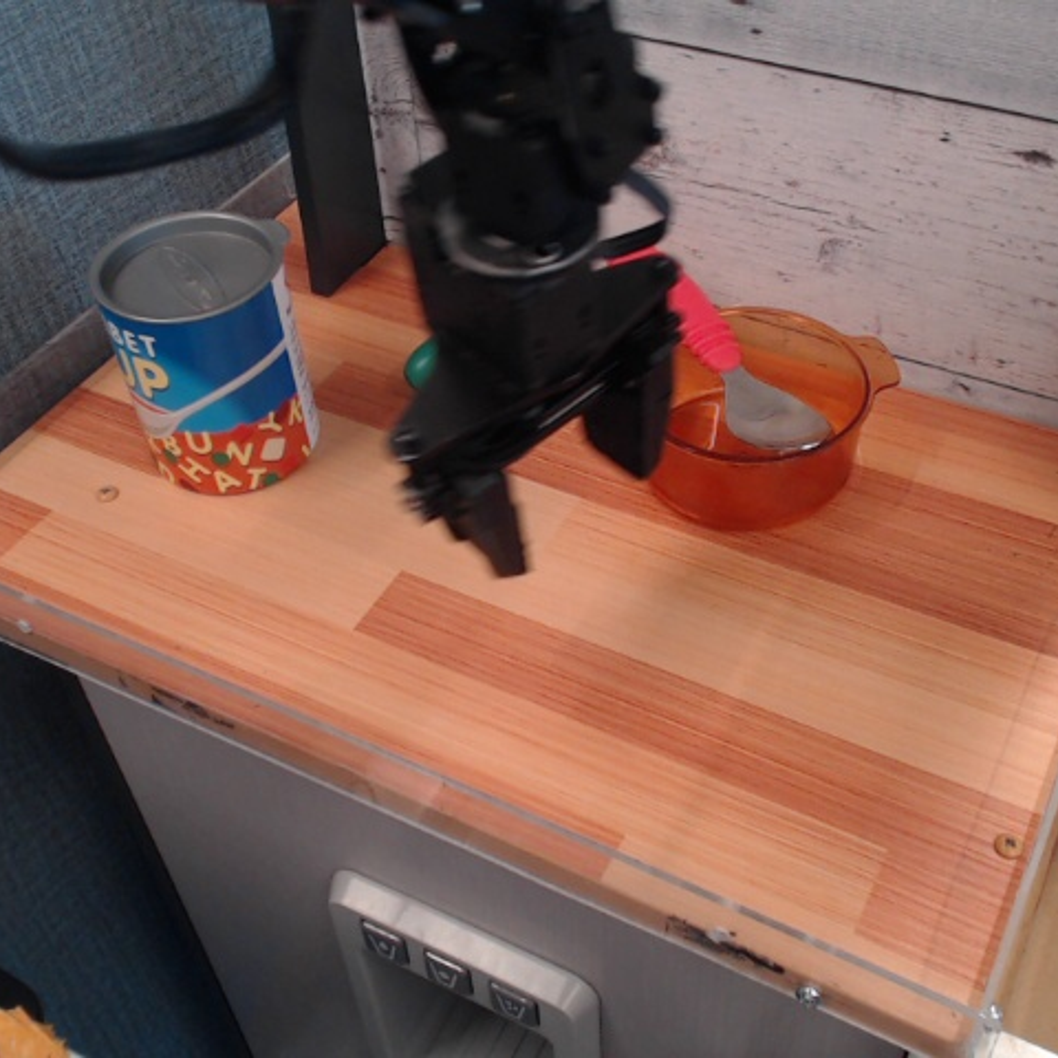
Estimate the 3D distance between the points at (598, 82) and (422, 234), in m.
0.064
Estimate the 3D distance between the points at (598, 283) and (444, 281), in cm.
5.0
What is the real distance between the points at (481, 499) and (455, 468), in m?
0.011
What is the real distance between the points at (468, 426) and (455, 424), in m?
0.004
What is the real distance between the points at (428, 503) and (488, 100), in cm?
11.0
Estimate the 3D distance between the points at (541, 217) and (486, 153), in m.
0.019
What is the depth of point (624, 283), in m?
0.381
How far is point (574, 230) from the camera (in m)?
0.326
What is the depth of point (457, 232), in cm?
32.8
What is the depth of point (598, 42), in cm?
28.9
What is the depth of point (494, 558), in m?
0.386
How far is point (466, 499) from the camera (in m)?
0.361
